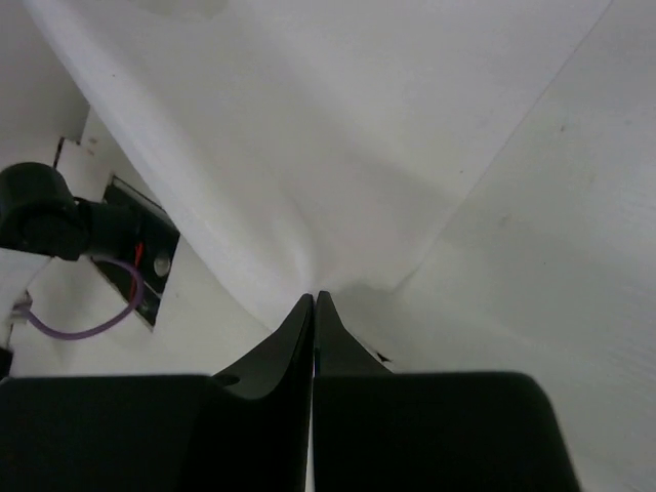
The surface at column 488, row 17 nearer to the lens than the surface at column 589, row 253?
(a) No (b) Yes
(a) No

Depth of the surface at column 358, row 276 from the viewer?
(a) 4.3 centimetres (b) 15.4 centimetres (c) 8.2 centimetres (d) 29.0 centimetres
(d) 29.0 centimetres

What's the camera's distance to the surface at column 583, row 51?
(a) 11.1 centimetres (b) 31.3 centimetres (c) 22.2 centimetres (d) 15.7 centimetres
(c) 22.2 centimetres

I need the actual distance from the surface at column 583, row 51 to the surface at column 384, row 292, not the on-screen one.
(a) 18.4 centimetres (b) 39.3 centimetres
(a) 18.4 centimetres

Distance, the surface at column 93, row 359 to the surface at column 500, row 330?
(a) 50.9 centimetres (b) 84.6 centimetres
(a) 50.9 centimetres

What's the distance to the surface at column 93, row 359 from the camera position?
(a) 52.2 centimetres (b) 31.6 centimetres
(a) 52.2 centimetres

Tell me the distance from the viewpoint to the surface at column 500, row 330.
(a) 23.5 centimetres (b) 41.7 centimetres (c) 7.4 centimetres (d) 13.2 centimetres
(a) 23.5 centimetres

